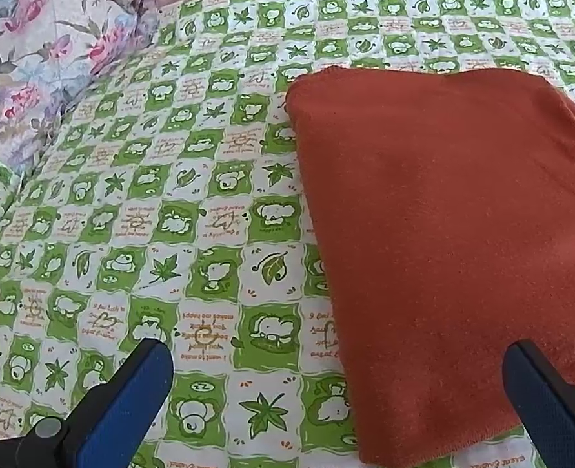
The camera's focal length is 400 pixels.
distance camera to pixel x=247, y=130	0.359 m.
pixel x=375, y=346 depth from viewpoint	0.179 m.
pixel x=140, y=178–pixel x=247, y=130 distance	0.108 m.
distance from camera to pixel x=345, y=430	0.182 m.
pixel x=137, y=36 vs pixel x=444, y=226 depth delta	0.325 m.
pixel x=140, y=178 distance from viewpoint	0.343 m.
